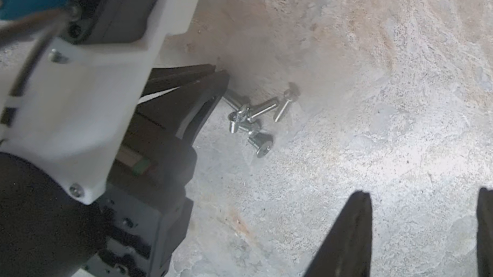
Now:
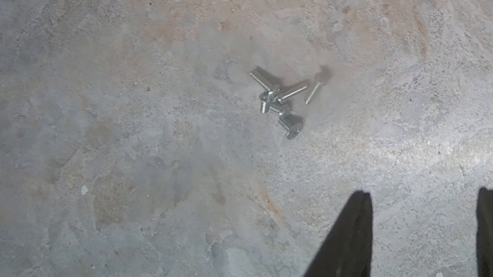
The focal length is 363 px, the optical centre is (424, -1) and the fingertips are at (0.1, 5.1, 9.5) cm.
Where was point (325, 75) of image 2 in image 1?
[294, 92]
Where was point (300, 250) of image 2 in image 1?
[273, 270]
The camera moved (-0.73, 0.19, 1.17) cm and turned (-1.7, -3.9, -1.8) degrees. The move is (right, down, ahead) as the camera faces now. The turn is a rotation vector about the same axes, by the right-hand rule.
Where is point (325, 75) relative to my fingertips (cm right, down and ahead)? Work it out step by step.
In image 1: (294, 92)
Lens distortion: small
Corrected for the turn = (294, 92) rotated by (1.7, 3.9, 1.8) degrees = (319, 75)
Shift in x = 319 - 325 = -6 px, too small to triangulate
Depth by eye ≈ 24.4 cm
Right of the camera ≈ -6.7 cm
Down from the camera ≈ 4.8 cm
From the fingertips = (right, down, depth) - fingertips = (-6.7, 4.8, 24.4) - (0.1, 5.1, 9.5) = (-6.8, -0.3, 14.9) cm
Would the fingertips close on that exact spot? no
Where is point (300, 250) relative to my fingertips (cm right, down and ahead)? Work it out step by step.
In image 1: (273, 270)
Lens distortion: small
Corrected for the turn = (273, 270) rotated by (1.7, 3.9, 1.8) degrees = (296, 243)
Shift in y = 243 - 250 = -7 px, too small to triangulate
Depth by eye ≈ 26.3 cm
Right of the camera ≈ -9.0 cm
Down from the camera ≈ 17.0 cm
From the fingertips = (right, down, depth) - fingertips = (-9.0, 17.0, 26.3) - (0.1, 5.1, 9.5) = (-9.1, 11.9, 16.8) cm
Would the fingertips close on that exact spot? no
